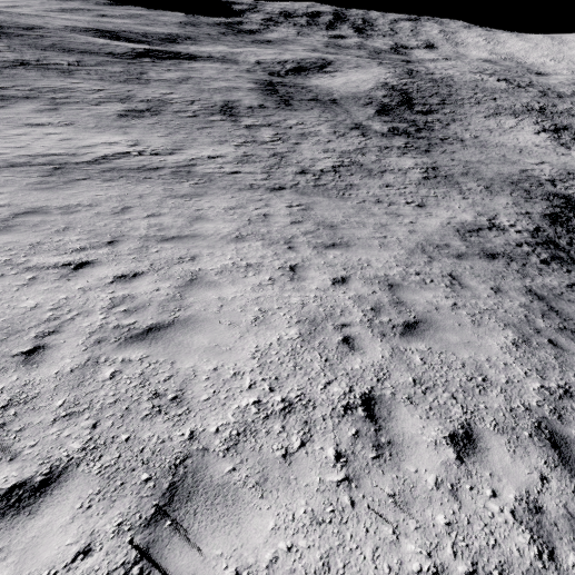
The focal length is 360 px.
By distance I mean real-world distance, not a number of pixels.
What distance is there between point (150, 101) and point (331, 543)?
34.5 metres

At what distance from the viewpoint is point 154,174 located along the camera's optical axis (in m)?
14.8

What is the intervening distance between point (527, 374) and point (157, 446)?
519cm

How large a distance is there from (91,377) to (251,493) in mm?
2342

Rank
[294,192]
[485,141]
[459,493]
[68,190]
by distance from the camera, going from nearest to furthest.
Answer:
[459,493] → [68,190] → [294,192] → [485,141]

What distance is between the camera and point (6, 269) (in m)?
6.36

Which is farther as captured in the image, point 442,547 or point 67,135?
point 67,135

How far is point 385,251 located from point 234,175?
9146 mm

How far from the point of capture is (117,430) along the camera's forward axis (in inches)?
137

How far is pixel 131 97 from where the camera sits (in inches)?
1208

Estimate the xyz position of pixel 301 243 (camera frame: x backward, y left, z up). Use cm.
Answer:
(-953, -40, 118)

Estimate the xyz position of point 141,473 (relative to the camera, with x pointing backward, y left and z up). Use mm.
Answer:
(-3091, 1262, -1618)

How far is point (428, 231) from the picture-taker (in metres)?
12.5

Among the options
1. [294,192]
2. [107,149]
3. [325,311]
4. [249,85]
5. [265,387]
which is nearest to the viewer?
[265,387]

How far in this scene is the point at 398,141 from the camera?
96.1ft

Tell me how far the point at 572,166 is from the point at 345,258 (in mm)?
33807

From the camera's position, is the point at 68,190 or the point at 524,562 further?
the point at 68,190

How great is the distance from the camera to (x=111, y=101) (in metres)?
28.6

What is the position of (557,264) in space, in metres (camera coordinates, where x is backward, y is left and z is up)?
(-12.20, -9.42, 0.81)

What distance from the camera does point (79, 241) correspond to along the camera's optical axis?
26.0 feet

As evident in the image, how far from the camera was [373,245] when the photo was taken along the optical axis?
10.2m

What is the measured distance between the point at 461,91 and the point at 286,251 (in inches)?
2331

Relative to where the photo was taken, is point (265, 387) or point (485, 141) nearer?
point (265, 387)
